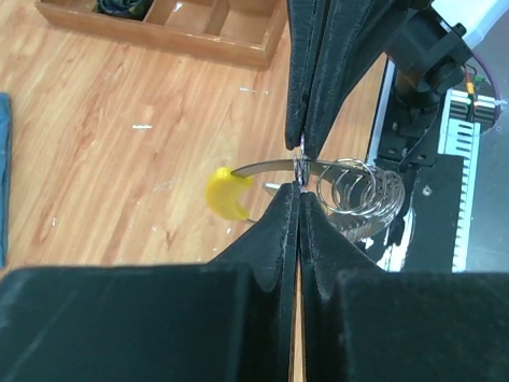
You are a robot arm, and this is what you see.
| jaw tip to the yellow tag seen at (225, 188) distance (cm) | 5.2 |
